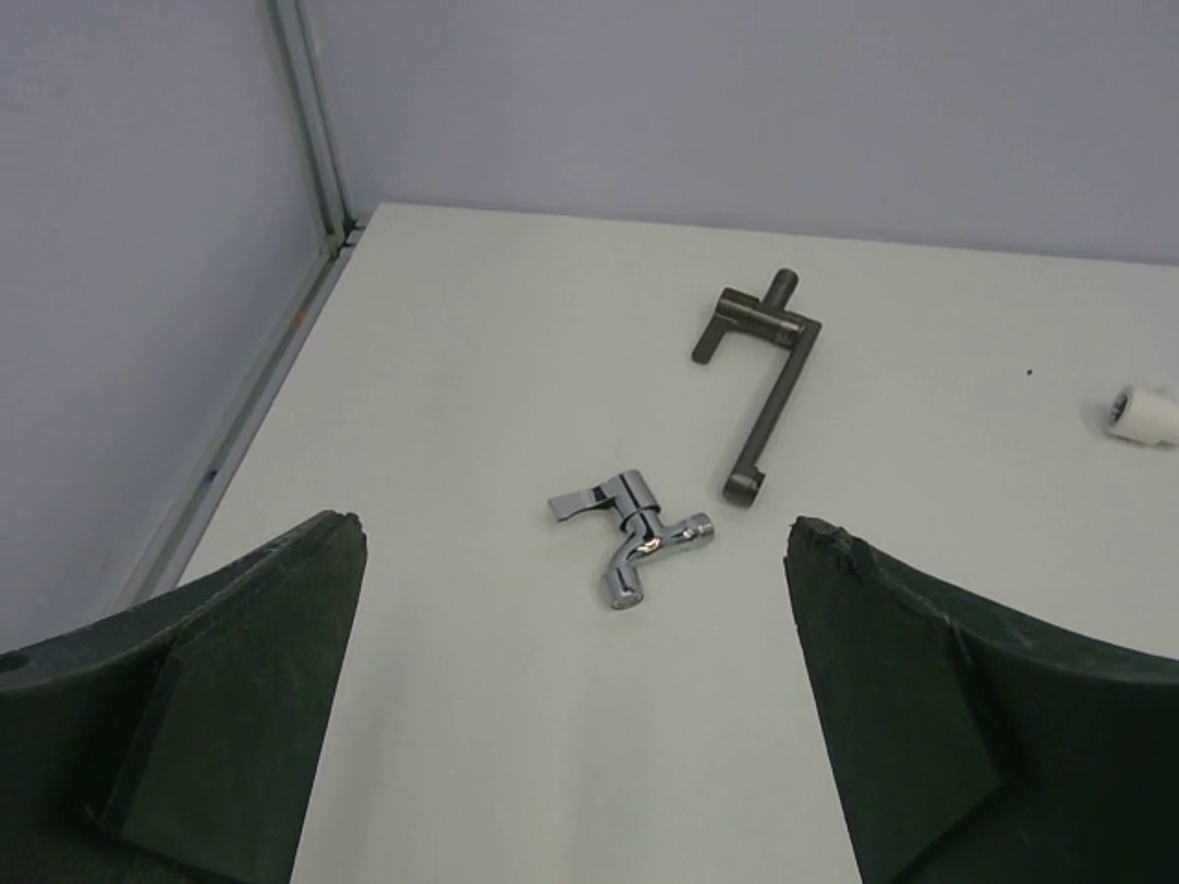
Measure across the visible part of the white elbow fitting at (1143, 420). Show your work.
Physical size ≈ 4.0 cm
Edge pixels: (1143, 387), (1143, 442)
Apparent size = 442 - 387 = 55 px
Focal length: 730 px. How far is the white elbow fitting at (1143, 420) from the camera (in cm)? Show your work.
Distance = focal length · physical size / apparent size = 730 · 4.0 / 55 = 53.1 cm
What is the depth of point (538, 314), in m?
0.600
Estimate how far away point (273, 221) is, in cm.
62.5
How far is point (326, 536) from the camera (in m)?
0.133
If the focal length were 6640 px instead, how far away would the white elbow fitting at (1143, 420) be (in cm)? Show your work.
Distance = focal length · physical size / apparent size = 6640 · 4.0 / 55 = 482.9 cm
